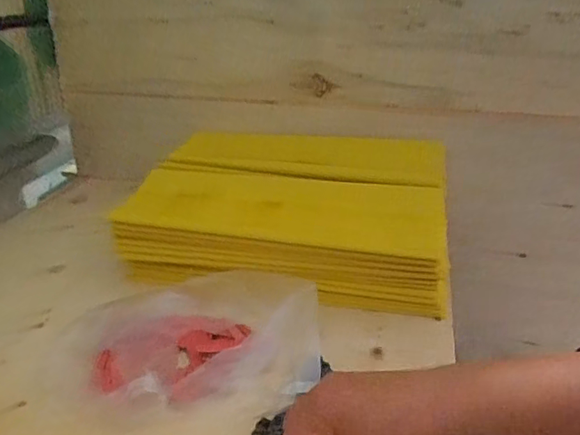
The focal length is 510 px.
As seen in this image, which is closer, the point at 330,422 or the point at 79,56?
the point at 330,422

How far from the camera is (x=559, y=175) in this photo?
29.15 inches

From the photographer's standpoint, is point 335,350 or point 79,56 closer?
point 335,350

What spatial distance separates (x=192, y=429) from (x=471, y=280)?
0.544 metres

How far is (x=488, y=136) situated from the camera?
28.68 inches

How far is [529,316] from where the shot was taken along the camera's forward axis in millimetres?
822

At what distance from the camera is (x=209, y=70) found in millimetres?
754

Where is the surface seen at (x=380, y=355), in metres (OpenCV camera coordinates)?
(0.089, 0.136, 0.500)

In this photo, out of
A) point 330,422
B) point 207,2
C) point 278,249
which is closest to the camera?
point 330,422

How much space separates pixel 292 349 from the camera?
0.474 meters

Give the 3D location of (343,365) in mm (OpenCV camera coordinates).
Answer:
(51, 140, 478)

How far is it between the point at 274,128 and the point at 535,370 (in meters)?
0.605

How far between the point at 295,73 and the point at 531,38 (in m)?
0.316

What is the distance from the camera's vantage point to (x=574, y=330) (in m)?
0.816

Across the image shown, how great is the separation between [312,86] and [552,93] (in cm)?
34.5

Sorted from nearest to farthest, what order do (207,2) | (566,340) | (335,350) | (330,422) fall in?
1. (330,422)
2. (335,350)
3. (207,2)
4. (566,340)

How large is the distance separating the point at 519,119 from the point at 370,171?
0.847 ft

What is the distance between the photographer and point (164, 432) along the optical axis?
1.303 ft

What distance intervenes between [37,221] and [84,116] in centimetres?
23.6

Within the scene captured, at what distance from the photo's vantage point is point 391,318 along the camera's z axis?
21.49 inches

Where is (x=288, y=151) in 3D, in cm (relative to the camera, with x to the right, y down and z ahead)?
(-0.2, -9.0, 69.1)

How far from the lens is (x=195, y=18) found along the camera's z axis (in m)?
0.723

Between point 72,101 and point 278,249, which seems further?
point 72,101
